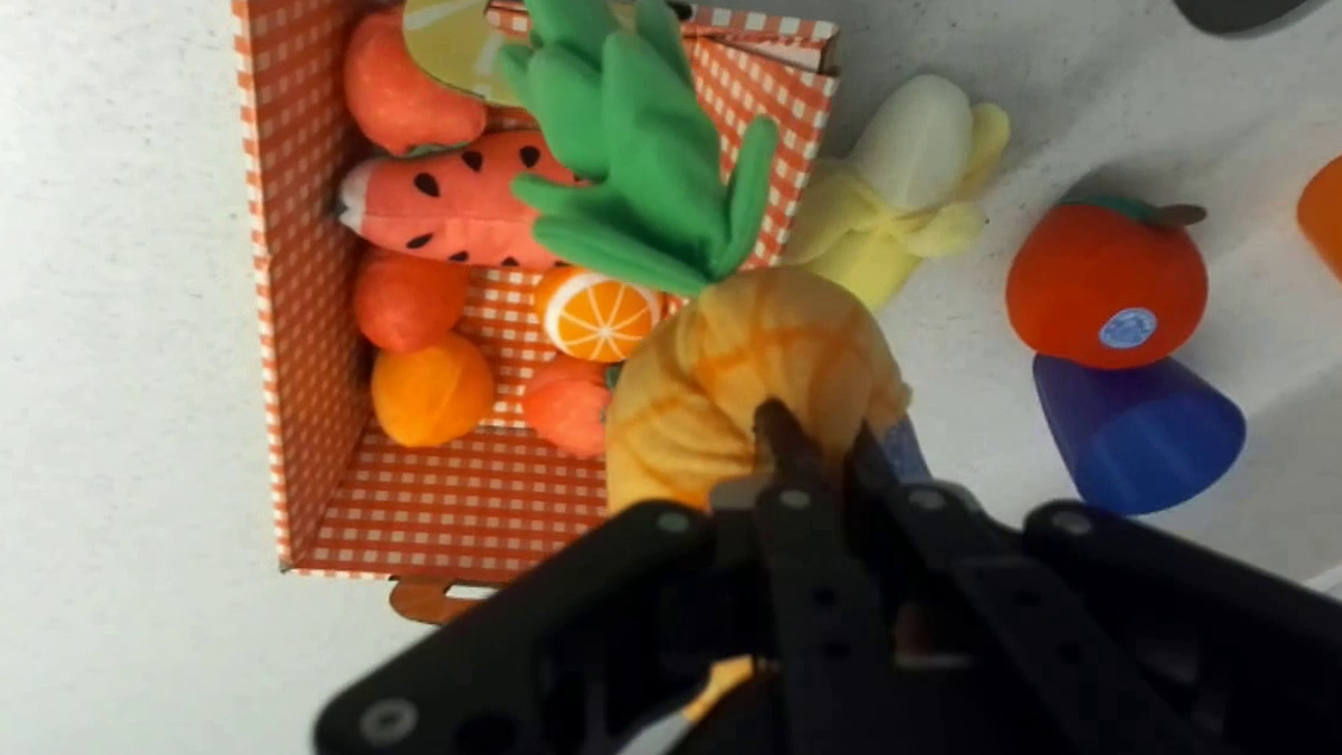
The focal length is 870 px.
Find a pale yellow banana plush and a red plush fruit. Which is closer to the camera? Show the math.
Pale yellow banana plush: at (886, 216), depth ≈ 34.9 cm
Red plush fruit: at (564, 400), depth ≈ 39.5 cm
Comparison: 34.9 < 39.5
Answer: pale yellow banana plush
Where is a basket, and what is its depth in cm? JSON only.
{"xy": [437, 517], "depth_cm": 40.9}
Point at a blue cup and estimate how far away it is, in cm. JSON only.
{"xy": [1146, 428], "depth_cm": 37.9}
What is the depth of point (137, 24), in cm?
34.2
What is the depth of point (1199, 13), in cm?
36.3
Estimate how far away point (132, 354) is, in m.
0.431
